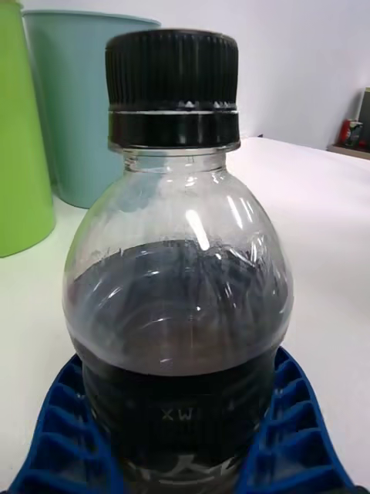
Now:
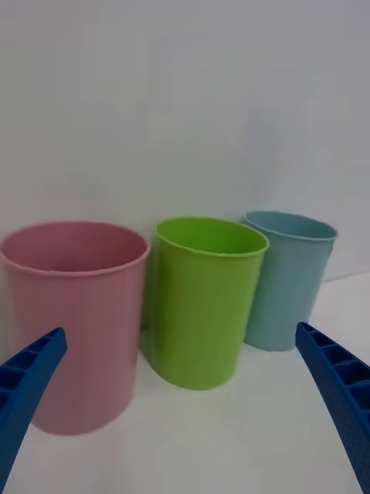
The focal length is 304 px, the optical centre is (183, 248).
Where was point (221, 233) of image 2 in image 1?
out of view
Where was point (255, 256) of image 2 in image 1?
out of view
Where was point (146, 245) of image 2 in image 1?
out of view
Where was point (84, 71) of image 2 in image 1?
out of view
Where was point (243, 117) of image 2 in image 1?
out of view
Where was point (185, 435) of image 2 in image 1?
out of view
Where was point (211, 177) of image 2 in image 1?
out of view
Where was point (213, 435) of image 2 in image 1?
out of view
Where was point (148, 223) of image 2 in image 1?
out of view
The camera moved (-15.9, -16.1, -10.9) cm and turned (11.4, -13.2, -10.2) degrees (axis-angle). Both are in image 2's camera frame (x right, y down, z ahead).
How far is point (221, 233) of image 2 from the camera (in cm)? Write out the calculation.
Match in image 1: out of view, so can't triangulate
Depth ≈ 50.2 cm
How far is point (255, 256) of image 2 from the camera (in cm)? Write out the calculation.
Match in image 1: out of view, so can't triangulate
Depth ≈ 38.1 cm
